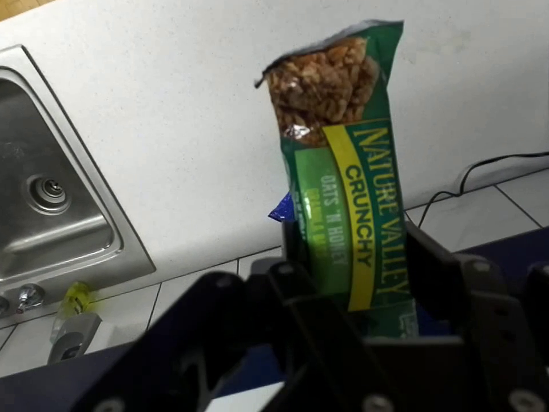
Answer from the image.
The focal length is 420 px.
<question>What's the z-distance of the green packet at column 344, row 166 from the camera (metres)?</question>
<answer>~0.14 metres</answer>
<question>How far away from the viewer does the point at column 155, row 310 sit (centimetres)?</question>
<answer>~94 centimetres</answer>
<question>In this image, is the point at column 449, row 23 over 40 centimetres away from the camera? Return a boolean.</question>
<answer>true</answer>
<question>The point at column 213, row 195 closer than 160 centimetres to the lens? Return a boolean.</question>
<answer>true</answer>
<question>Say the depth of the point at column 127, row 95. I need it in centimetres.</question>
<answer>~81 centimetres</answer>
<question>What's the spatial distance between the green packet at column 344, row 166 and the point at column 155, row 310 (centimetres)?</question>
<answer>~89 centimetres</answer>
